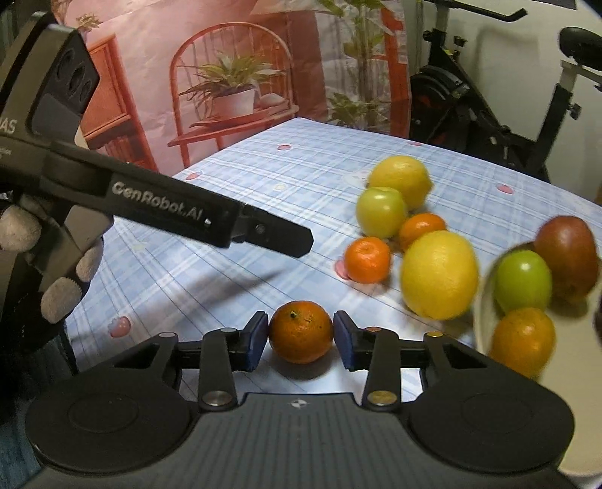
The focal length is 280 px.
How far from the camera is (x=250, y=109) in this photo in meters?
0.849

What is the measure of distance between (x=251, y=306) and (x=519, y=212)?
30.0 centimetres

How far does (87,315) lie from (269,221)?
0.237 meters

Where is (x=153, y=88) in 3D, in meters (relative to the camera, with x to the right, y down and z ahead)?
(-0.447, -0.489, 0.684)

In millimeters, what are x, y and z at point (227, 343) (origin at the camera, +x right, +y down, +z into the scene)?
(-25, 34, 92)

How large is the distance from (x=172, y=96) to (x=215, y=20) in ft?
0.930

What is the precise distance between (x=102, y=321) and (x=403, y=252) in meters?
0.284

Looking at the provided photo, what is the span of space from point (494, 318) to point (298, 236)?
143 millimetres

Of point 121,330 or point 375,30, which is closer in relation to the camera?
point 121,330

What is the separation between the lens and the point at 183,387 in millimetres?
151

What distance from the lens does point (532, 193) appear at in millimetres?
270

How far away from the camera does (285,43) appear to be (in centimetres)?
74.7

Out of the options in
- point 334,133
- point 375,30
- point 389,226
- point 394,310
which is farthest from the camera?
point 375,30

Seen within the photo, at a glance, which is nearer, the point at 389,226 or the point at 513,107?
the point at 389,226

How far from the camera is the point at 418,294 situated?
15.5 centimetres

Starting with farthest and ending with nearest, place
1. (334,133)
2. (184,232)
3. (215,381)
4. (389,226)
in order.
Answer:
1. (334,133)
2. (389,226)
3. (184,232)
4. (215,381)

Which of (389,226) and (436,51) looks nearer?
(389,226)

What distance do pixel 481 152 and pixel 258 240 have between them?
113.0 centimetres

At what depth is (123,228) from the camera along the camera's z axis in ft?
1.125

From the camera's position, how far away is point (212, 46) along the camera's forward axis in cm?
67.8

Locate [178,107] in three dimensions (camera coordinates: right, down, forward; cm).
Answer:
(-37.9, -44.3, 75.7)

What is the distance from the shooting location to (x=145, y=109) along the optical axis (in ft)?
2.338

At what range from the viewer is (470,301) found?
0.147 metres
